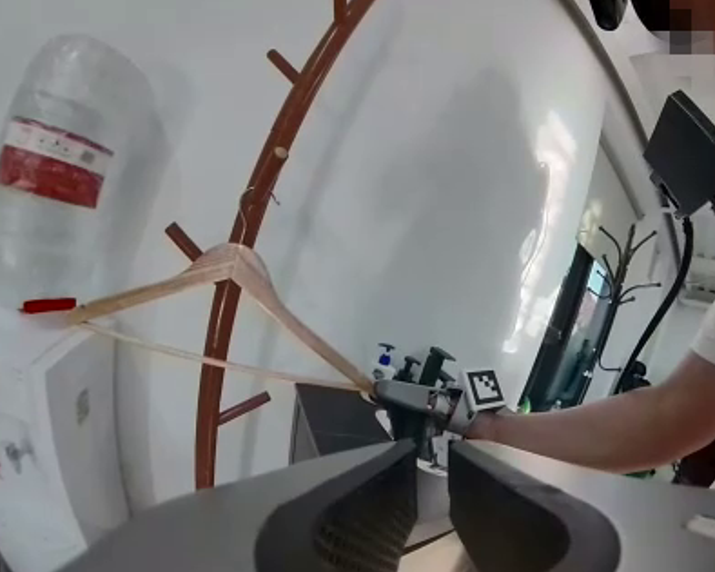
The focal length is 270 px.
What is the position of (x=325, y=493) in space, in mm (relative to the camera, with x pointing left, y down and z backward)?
(12, 58, -68)

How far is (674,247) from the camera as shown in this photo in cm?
194.7

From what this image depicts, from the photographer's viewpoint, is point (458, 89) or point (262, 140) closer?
point (262, 140)

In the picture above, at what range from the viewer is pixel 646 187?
149.3cm

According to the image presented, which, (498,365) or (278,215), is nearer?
(278,215)

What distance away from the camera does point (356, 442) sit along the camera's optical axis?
0.53m

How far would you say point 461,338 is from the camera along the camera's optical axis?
2.983 feet

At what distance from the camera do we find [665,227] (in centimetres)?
178.2

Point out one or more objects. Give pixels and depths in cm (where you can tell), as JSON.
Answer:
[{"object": "rack", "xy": [227, 320], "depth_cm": 36.8}, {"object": "hanger", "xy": [284, 313]}]

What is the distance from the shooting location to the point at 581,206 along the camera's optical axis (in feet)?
3.52

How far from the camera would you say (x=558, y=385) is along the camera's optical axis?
5.497 ft

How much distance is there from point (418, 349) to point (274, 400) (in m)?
0.45

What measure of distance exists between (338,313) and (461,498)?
666 millimetres

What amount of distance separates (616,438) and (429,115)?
0.88 metres

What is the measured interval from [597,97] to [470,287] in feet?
4.68

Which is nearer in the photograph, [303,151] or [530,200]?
[303,151]

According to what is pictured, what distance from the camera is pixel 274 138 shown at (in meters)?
0.34

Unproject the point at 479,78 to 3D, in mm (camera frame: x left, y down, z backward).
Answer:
(-364, -717, -752)
